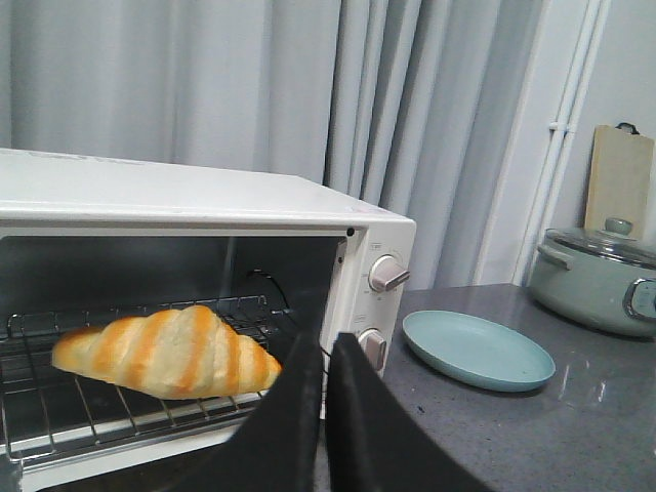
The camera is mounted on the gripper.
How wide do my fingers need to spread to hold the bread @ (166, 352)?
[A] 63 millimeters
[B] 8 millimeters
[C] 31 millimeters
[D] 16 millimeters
[A] 63 millimeters
